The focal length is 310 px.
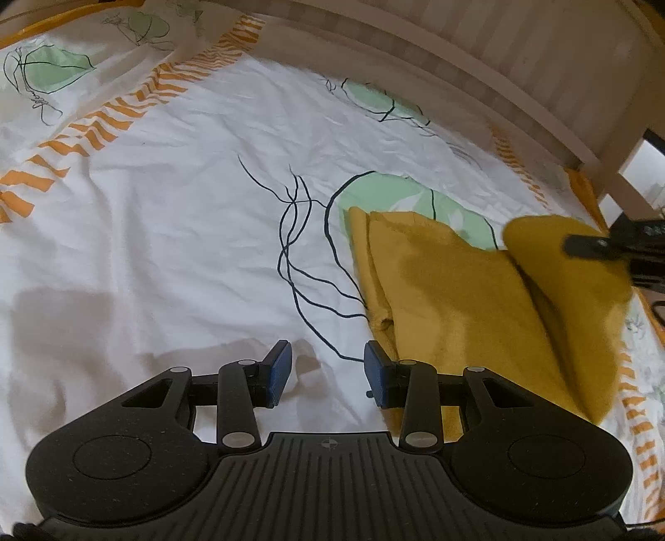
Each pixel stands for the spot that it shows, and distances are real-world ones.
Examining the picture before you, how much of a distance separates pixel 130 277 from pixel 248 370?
0.116 m

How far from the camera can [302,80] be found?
0.538 meters

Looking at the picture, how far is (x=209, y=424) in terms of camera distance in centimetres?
12.4

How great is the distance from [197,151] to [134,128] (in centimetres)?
9.4

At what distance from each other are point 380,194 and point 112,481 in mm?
331

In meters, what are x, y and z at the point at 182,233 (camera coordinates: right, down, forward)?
(-0.104, -0.032, 0.202)

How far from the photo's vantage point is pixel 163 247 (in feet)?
0.613

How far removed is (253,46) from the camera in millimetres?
611

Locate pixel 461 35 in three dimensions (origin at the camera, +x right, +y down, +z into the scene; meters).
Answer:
(0.438, -0.792, 0.705)

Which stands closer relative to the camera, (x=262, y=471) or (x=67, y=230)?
(x=262, y=471)

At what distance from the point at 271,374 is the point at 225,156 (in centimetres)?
24.4

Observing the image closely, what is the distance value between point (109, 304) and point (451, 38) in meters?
1.113

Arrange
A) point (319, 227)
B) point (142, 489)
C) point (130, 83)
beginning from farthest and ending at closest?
1. point (130, 83)
2. point (319, 227)
3. point (142, 489)

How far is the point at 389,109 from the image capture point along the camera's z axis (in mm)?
569

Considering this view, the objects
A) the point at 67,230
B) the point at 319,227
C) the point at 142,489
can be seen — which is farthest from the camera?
the point at 319,227

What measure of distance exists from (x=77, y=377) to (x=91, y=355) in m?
0.015

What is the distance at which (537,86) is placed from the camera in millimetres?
758

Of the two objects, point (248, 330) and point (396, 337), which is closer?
point (248, 330)

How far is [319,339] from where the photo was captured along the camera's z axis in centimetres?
18.7

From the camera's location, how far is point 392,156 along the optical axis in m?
0.423

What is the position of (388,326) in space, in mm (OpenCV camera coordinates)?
(42, 34, 214)

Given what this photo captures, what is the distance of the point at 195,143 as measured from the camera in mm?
274

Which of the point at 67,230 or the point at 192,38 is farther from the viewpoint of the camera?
the point at 192,38
